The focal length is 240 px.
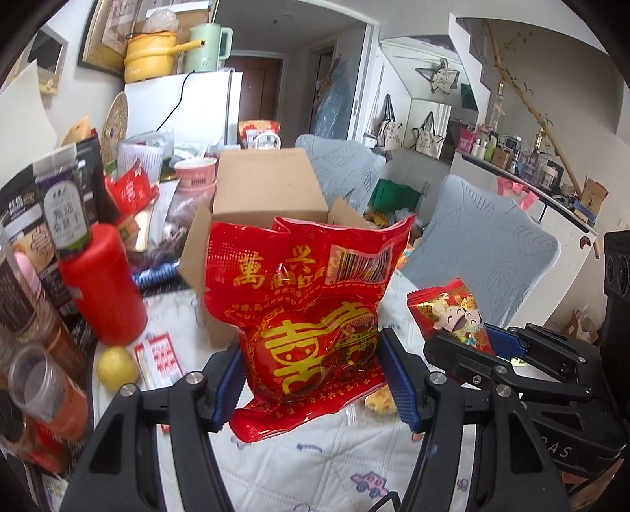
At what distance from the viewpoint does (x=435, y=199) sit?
6.362 ft

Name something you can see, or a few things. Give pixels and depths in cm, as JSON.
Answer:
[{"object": "large red snack bag", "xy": [312, 314], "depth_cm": 9.5}]

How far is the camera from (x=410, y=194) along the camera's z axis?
211.3 cm

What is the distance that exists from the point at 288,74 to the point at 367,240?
386.6 centimetres

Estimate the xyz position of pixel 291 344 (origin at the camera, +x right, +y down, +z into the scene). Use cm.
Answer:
(-0.8, 2.8, 8.5)

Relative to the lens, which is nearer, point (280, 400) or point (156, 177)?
point (280, 400)

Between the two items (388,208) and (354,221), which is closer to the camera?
(354,221)

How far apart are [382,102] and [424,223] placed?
112.9cm

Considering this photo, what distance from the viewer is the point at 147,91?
579 millimetres

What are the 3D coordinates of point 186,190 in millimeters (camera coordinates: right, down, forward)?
(-239, -143, 392)

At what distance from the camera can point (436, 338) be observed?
0.115 meters

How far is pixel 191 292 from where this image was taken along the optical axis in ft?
1.182

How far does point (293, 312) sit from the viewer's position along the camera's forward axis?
93mm

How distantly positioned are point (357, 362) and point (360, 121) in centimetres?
207.8

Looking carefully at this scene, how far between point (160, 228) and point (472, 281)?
2.551 ft

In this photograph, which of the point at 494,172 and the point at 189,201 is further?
the point at 494,172

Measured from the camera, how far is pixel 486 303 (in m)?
0.550

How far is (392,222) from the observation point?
2068 mm
